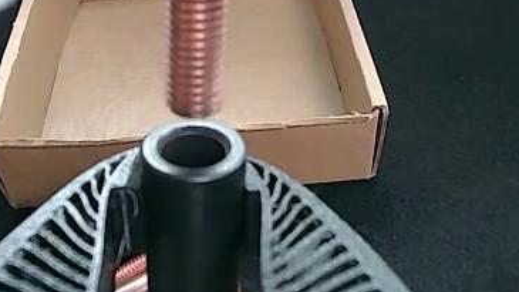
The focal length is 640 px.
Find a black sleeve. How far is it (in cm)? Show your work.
Location: (192, 251)
Edge pixels: (142, 225), (245, 225)
Apparent span = 245 - 142 = 103 px
Real span ≈ 2.0 cm
Depth = focal length × real span / apparent span = 640 × 2.0 / 103 = 12.4 cm
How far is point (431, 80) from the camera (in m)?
0.31
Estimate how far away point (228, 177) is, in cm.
11.6
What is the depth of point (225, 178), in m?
0.12
